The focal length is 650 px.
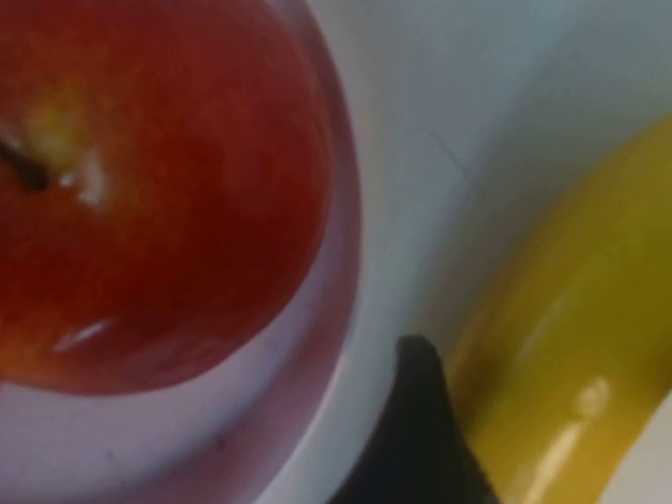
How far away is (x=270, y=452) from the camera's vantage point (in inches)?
6.47

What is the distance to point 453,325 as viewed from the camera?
6.13 inches

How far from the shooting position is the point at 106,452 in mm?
168

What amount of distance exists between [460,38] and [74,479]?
0.480 feet

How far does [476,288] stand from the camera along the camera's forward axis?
15.4 cm

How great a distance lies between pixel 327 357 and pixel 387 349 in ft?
0.049

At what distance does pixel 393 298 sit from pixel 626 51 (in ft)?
0.248

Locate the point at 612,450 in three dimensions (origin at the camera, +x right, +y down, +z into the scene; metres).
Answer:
(0.051, 0.037, 0.122)

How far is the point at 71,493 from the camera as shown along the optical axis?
17.0cm

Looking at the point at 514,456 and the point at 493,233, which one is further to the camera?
the point at 493,233

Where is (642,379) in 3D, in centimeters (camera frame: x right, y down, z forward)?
(5.5, 2.3, 11.8)

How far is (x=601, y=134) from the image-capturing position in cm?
14.7

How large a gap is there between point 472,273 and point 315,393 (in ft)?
0.162

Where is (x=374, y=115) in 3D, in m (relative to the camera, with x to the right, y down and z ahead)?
(0.009, -0.033, 0.155)

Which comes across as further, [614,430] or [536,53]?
[536,53]

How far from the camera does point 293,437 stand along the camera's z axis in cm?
16.4

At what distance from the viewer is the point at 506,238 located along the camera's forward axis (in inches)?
6.02

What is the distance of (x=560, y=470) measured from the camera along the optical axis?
12.0 cm

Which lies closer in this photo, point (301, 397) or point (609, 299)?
point (609, 299)
